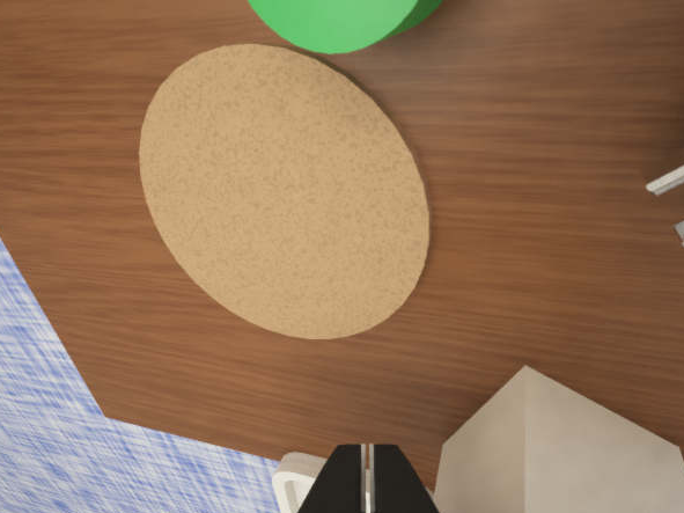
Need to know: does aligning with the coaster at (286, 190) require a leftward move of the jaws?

Yes.

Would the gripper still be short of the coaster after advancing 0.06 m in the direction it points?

No.

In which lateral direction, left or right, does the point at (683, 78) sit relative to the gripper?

Right.

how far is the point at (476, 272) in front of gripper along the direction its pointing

Roughly 0.023 m.

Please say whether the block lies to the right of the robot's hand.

Yes.

